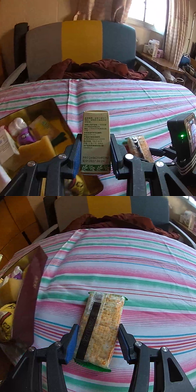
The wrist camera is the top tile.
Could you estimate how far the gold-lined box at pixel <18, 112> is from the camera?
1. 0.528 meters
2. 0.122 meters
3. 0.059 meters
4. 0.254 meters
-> 4
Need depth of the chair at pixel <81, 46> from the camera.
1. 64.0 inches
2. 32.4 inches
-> 2
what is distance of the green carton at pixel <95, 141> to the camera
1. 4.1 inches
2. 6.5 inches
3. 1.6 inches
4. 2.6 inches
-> 1
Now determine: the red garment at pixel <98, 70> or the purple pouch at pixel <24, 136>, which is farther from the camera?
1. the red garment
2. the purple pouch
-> 1
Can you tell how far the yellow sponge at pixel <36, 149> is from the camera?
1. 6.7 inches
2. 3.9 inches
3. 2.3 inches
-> 1
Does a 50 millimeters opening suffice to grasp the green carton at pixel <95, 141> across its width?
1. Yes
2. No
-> 1
